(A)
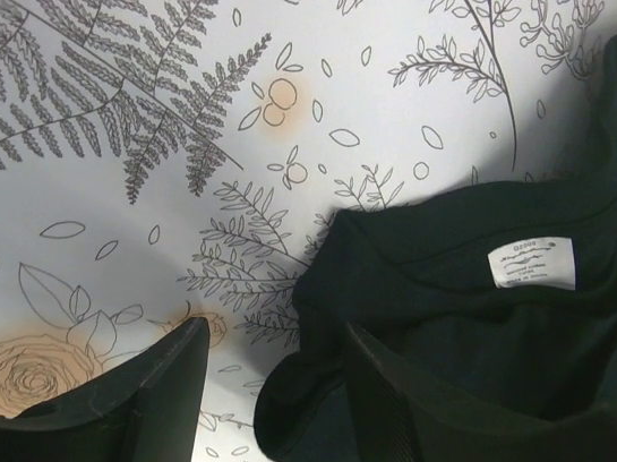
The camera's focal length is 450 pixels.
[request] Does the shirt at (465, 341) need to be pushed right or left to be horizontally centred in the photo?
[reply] left
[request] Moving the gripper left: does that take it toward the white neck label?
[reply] no
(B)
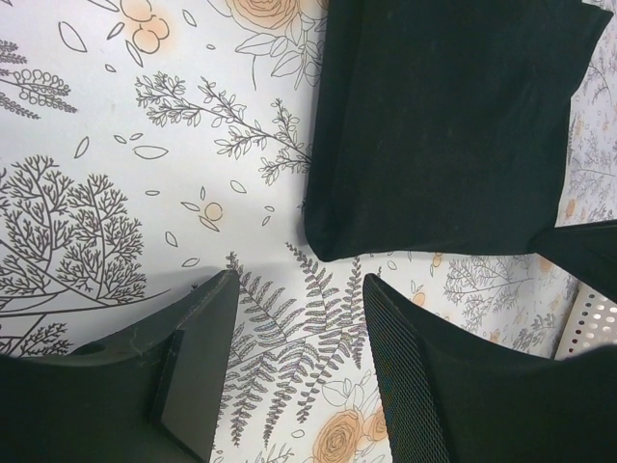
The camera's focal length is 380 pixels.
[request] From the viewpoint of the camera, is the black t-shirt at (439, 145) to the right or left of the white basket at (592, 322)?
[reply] left
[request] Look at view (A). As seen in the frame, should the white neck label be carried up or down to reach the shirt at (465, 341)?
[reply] down
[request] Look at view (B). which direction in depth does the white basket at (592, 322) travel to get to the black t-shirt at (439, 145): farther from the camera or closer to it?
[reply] closer
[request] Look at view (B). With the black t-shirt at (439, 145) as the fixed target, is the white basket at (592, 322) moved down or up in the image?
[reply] up
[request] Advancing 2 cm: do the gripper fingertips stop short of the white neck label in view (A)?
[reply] yes
